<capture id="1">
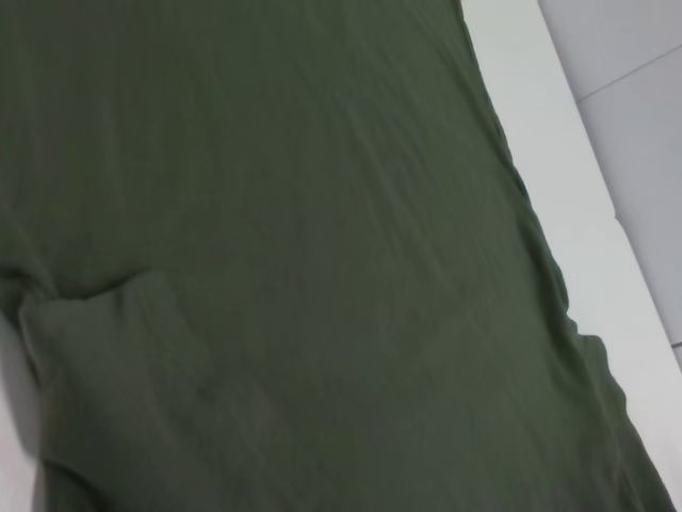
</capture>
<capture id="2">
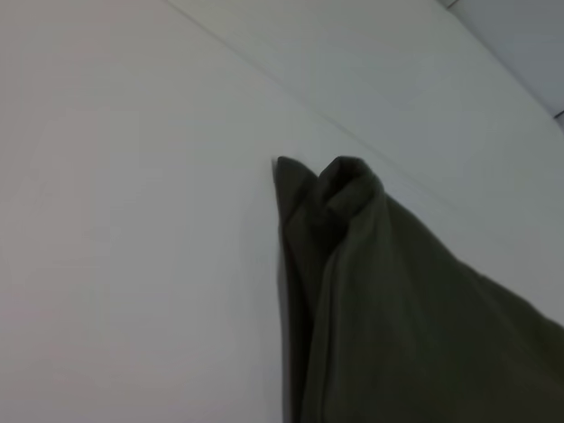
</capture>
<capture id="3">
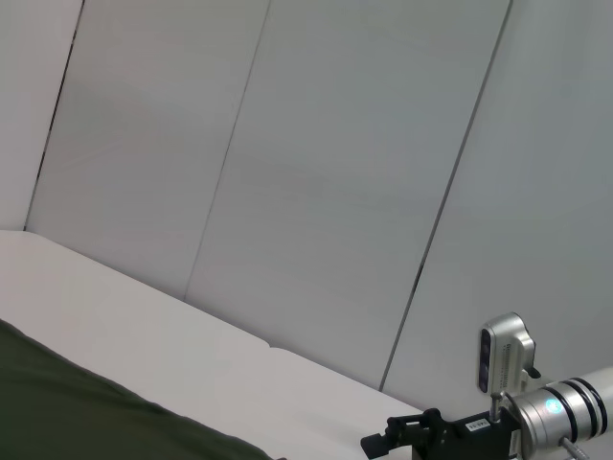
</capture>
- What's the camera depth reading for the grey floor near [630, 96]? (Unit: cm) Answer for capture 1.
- Somewhere near 91.3 centimetres.
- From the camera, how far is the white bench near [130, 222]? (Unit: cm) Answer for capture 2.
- Looks like 22.0 centimetres.
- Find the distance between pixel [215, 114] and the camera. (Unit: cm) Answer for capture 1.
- The depth is 31.5 centimetres.
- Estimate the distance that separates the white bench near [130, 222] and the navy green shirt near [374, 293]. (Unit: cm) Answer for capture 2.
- roughly 14.6 centimetres
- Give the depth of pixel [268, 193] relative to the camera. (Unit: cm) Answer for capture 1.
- I'd estimate 32.2 centimetres.
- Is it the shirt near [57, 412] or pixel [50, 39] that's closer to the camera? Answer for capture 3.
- The shirt near [57, 412] is closer.
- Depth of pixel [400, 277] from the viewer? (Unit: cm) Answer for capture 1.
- Roughly 38.9 centimetres.
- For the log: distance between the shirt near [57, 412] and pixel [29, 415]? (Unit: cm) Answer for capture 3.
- About 2.6 centimetres, straight-line.
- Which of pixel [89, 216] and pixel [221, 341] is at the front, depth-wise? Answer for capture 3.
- That would be pixel [221, 341].
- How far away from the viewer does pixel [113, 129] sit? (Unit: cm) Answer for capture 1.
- Pixel [113, 129] sits about 25.9 centimetres away.
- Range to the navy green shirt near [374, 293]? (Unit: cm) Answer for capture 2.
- It's roughly 30.4 centimetres from the lens.
